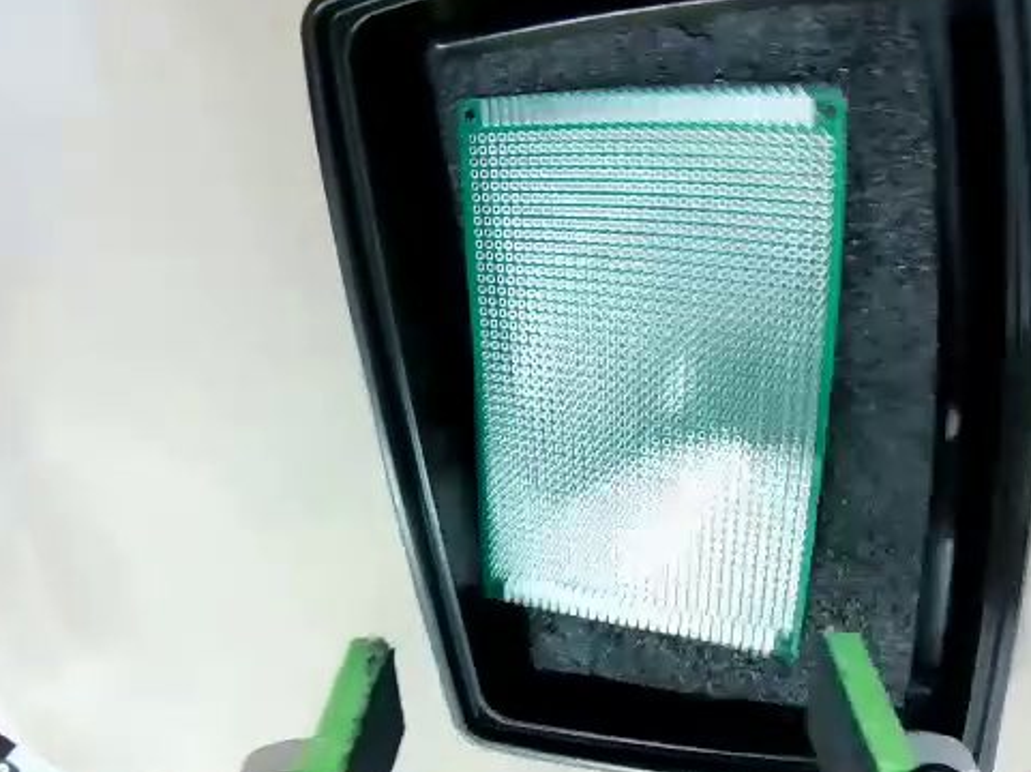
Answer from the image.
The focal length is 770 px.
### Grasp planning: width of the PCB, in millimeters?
79 mm

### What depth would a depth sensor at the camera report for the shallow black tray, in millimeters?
162 mm

